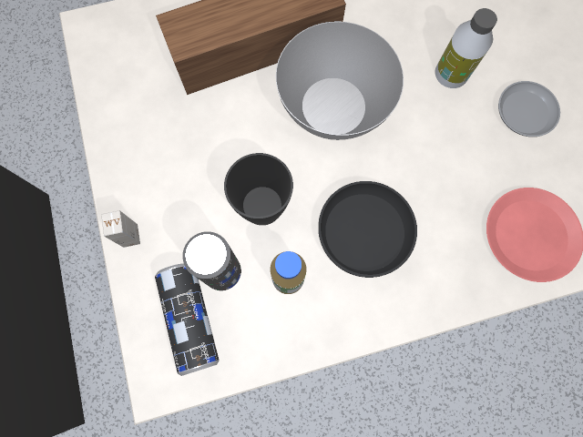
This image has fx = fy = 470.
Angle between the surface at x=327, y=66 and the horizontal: 57 deg
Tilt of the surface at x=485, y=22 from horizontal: 1 deg
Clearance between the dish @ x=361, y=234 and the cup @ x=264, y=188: 0.05m
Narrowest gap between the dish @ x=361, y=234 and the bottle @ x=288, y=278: 0.04m
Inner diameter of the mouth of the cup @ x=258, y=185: 0.08m
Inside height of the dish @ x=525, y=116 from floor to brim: 0.01m
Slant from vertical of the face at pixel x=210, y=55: 1 deg
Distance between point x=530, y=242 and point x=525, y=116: 0.20m
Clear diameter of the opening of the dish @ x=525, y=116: 0.09m
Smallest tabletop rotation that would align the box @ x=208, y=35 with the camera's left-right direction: 22 deg
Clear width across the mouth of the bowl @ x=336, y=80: 0.17m
